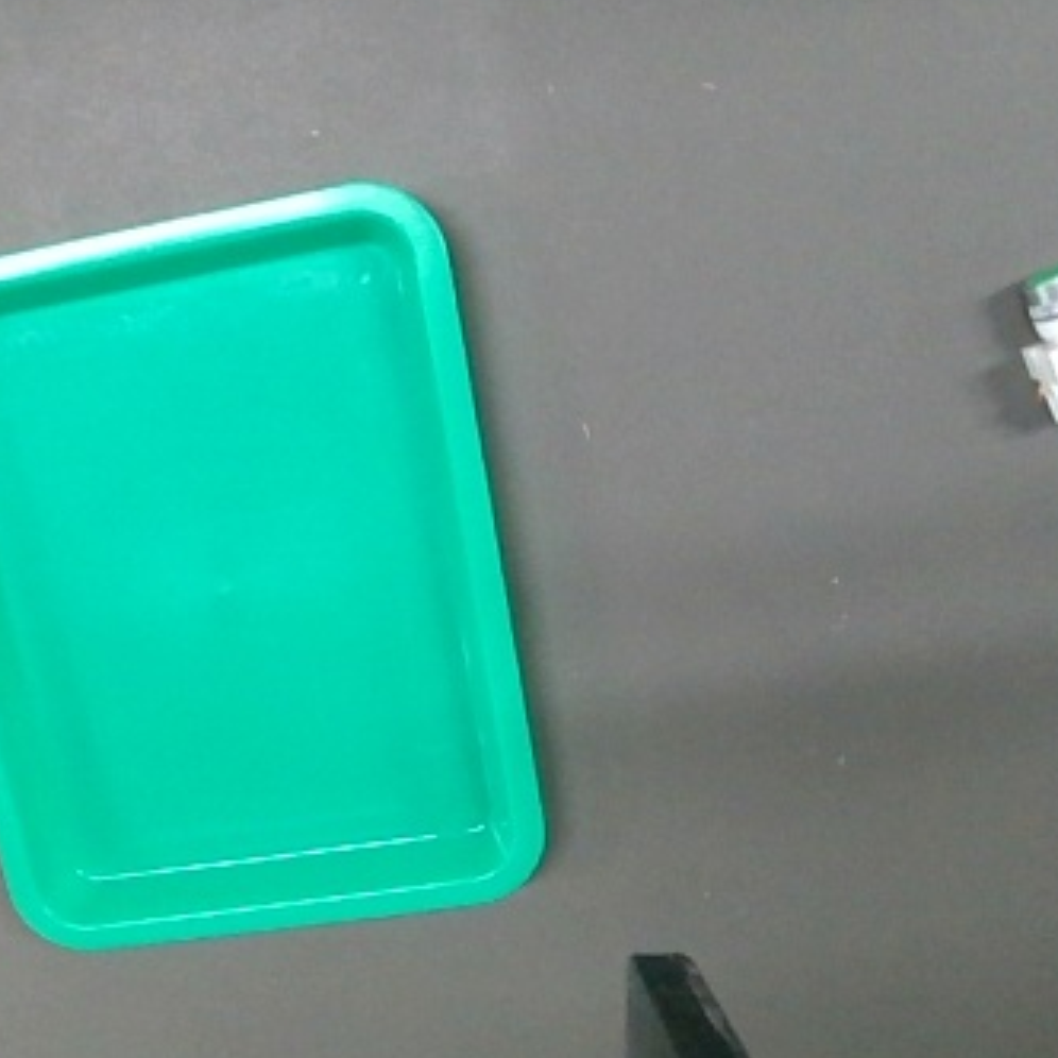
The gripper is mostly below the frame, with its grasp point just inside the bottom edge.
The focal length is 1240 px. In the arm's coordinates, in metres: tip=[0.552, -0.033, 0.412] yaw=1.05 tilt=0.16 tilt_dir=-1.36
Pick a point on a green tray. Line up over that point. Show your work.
Green tray: at (189, 450)
Going straight down, the gripper lands at: (438, 531)
Error right in the image ≈ -0.114 m
Error up in the image ≈ 0.038 m
Image right, in the arm's axes = (cos(yaw), sin(yaw)) = (cos(1.05), sin(1.05)) = (0.498, 0.867)
Image up, in the arm's axes = (-sin(yaw), cos(yaw)) = (-0.867, 0.498)
Move = error right × image right + error up × image up = -0.114 × (0.498, 0.867) + 0.038 × (-0.867, 0.498) = (-0.090, -0.080) m
New position = tip + move = (0.552, -0.033) + (-0.090, -0.080) = (0.462, -0.113) m
Distance to move = √((-0.090)² + (-0.080)²) = 0.120 m
Lined up before moving (within 0.02 m)? 0.120 ≥ 0.02, so no
